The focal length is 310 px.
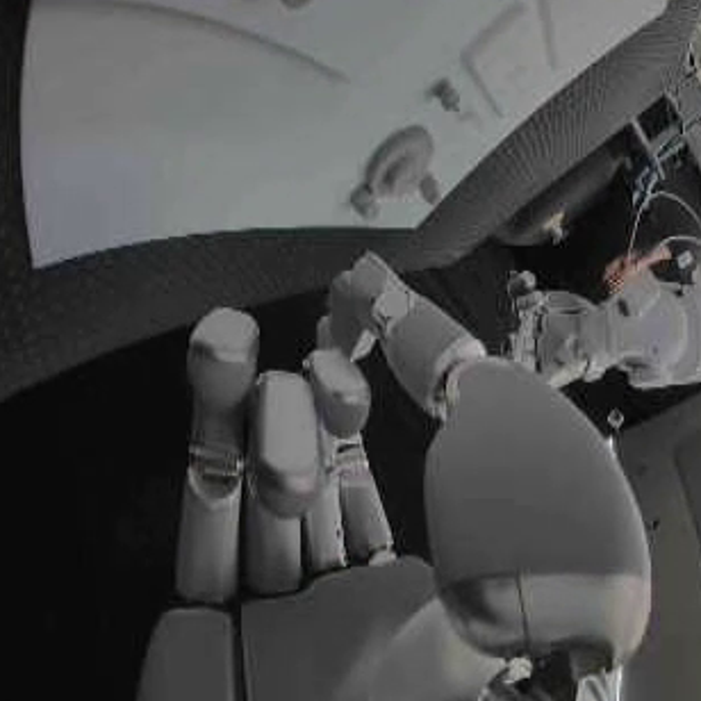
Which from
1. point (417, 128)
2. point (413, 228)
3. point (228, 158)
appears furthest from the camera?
point (413, 228)

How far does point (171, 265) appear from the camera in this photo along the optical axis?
20.3cm

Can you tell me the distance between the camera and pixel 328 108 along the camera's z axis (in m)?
0.162

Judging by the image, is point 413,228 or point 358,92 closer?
point 358,92

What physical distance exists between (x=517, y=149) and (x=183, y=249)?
0.405 meters

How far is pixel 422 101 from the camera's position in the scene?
0.191 m

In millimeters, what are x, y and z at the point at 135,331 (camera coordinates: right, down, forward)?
(-184, -16, 231)

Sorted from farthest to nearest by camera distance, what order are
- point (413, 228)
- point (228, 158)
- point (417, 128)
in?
point (413, 228) > point (417, 128) > point (228, 158)

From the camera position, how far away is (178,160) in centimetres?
13.5

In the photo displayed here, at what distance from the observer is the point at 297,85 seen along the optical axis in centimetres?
13.8

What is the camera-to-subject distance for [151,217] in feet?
0.502

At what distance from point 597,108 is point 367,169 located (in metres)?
0.406

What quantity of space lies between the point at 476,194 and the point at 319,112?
0.353 m

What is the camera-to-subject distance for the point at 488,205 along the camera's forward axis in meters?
0.514

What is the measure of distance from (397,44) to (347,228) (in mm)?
184

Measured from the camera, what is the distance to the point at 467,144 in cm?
27.6

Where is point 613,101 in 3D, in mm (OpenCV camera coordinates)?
(390, -330, 308)

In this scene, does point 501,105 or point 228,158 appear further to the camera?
point 501,105

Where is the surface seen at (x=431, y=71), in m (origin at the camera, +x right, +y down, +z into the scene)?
(0.047, -0.147, 0.167)

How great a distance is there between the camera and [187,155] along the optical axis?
0.136 meters

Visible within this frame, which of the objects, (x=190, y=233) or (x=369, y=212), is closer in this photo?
(x=190, y=233)

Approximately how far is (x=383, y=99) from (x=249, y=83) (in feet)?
0.294

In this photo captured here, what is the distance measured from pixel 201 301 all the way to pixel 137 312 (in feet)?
0.202
